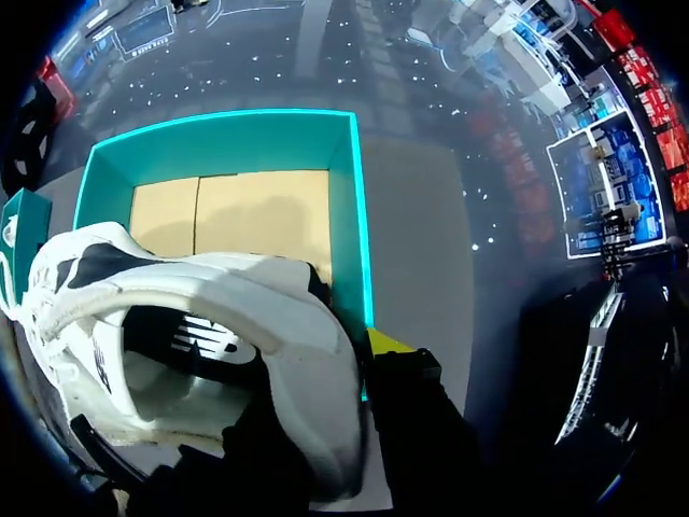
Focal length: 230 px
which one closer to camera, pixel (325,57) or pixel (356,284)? Pixel (356,284).
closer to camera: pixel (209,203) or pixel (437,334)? Pixel (209,203).
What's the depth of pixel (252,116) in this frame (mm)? 199 millimeters.
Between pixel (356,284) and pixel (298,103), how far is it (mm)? 353 millimeters.
